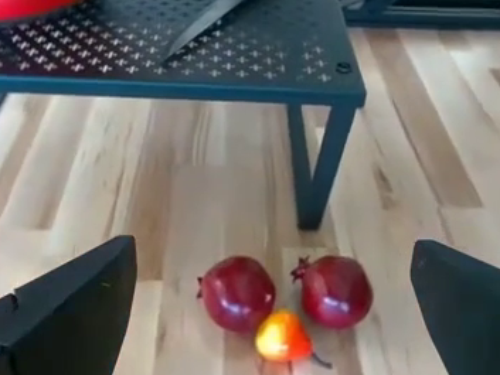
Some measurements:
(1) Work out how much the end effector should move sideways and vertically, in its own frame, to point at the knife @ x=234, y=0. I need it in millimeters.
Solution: 13 mm left, then 69 mm up.
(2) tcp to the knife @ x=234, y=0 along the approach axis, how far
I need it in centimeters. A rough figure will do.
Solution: Approx. 25 cm.
